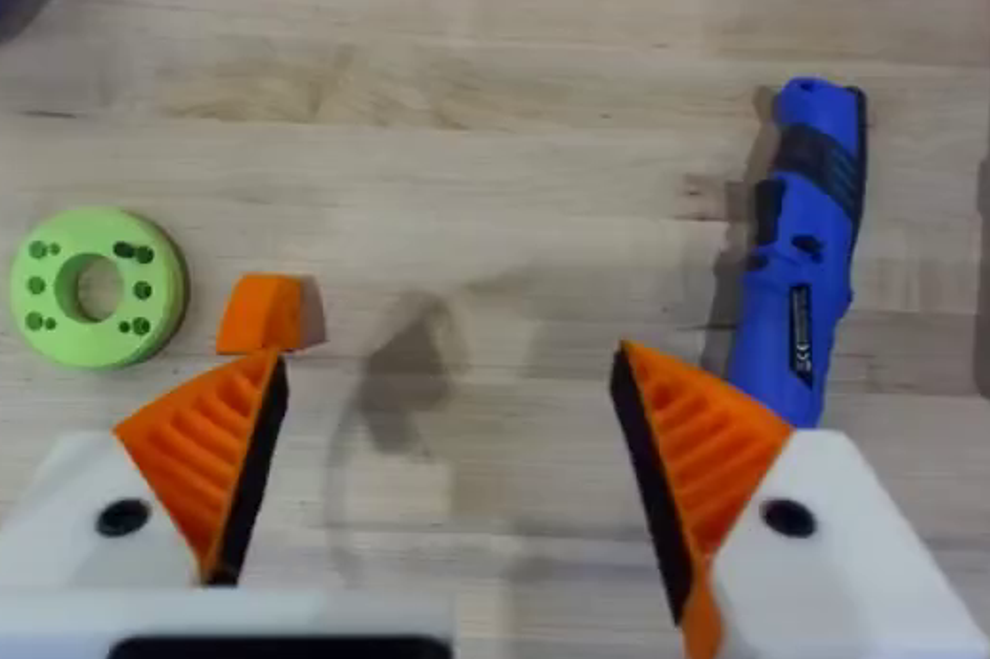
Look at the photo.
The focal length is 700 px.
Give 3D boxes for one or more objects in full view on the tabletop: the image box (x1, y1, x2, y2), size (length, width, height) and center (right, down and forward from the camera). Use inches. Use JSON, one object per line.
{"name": "small orange block", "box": [216, 273, 304, 355], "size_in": [1.5, 1.0, 3.6], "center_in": [-4.4, -0.3, 13.3]}
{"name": "blue cordless screwdriver", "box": [726, 78, 868, 428], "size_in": [6.8, 1.9, 1.8], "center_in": [6.1, -1.6, 14.9]}
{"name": "green plastic ring", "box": [10, 208, 187, 369], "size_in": [3.6, 3.3, 1.0], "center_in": [-8.4, -0.9, 14.4]}

